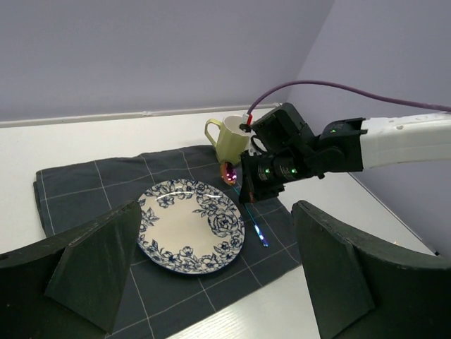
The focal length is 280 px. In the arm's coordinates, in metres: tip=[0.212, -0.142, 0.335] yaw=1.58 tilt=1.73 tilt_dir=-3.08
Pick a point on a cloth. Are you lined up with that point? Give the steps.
Cloth: pixel (163, 301)
Spot straight below the gripper: below the picture
Offset right in the picture ~ -0.003 m
Offset up in the picture ~ 0.084 m
Picture right, in the arm's axes = (cos(yaw), sin(yaw)) = (cos(1.58), sin(1.58)) = (-0.009, 1.000)
Picture up, in the arm's axes = (-sin(yaw), cos(yaw)) = (-1.000, -0.009)
Move = offset right * picture right + offset up * picture up = -0.003 * (-0.009, 1.000) + 0.084 * (-1.000, -0.009) = (-0.084, -0.004) m
New position = tip + move = (0.212, -0.142) + (-0.084, -0.004) = (0.128, -0.146) m
Distance to move = sqrt((-0.084)**2 + (-0.004)**2) = 0.084 m
Lined up (within 0.02 m)? 0.084 >= 0.02, so no
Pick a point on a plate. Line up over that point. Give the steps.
Plate: pixel (192, 231)
Spot straight below the gripper: below the picture
Offset right in the picture ~ 0.026 m
Offset up in the picture ~ 0.218 m
Picture right, in the arm's axes = (cos(yaw), sin(yaw)) = (cos(1.58), sin(1.58)) = (-0.009, 1.000)
Picture up, in the arm's axes = (-sin(yaw), cos(yaw)) = (-1.000, -0.009)
Move = offset right * picture right + offset up * picture up = 0.026 * (-0.009, 1.000) + 0.218 * (-1.000, -0.009) = (-0.218, 0.024) m
New position = tip + move = (0.212, -0.142) + (-0.218, 0.024) = (-0.006, -0.118) m
Distance to move = sqrt((-0.218)**2 + 0.024**2) = 0.219 m
Lined up before the move (within 0.02 m)? 0.219 >= 0.02, so no
